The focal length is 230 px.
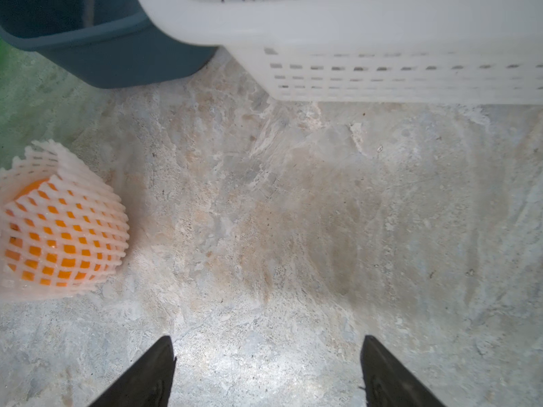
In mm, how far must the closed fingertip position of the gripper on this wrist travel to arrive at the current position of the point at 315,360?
87

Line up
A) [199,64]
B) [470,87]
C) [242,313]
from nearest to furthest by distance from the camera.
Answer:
[470,87] < [242,313] < [199,64]

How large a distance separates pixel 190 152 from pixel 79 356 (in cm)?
19.1

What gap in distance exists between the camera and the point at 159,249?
0.189m

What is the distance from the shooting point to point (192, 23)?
0.273 feet

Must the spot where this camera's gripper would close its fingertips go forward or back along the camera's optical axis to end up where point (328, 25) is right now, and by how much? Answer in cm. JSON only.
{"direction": "back", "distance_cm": 1.8}

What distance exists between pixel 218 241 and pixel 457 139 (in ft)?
0.603

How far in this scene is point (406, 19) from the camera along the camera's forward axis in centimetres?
7.0

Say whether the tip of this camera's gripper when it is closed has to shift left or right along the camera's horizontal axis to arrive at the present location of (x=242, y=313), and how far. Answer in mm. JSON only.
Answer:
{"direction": "left", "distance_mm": 20}

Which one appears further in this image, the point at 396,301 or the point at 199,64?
the point at 199,64

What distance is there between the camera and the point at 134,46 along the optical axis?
0.516 feet

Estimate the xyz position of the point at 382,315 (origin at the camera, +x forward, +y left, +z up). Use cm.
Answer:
(15.5, -7.5, -7.1)

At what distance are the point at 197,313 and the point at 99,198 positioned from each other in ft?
0.357

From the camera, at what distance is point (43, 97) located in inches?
9.14

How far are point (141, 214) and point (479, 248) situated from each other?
253 mm

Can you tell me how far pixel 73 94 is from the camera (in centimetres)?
22.6

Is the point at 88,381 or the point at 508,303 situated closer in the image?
the point at 508,303

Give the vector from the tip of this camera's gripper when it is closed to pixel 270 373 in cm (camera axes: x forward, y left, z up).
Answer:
(6.8, -0.2, -6.0)

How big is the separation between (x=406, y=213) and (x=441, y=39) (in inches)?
4.50

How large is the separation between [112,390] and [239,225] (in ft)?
0.409

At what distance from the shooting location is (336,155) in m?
0.175

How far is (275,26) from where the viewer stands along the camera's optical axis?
7.8cm

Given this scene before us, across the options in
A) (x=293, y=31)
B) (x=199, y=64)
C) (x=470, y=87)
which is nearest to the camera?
(x=293, y=31)

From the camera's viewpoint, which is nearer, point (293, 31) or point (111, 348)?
point (293, 31)

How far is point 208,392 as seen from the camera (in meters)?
0.166

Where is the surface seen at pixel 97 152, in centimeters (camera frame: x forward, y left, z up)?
(21.3, 16.4, 4.5)

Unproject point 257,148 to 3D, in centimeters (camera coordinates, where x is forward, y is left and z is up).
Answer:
(18.6, 1.2, 4.0)
